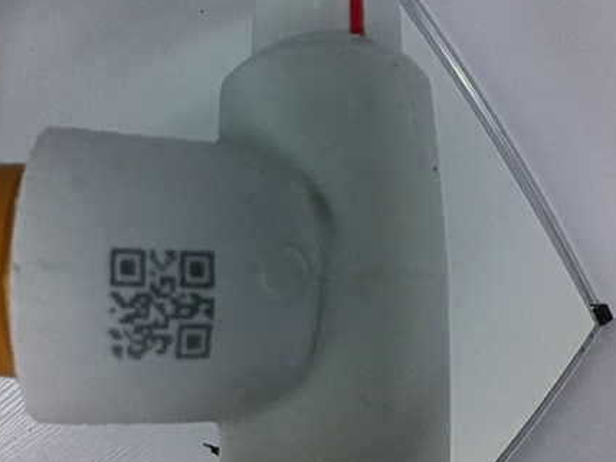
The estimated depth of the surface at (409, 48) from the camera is 57.3 cm.
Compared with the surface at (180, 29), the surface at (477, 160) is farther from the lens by 12.6 cm.
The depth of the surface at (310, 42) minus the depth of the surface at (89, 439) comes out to -32.7 cm.
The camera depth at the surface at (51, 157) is 4.7 cm.
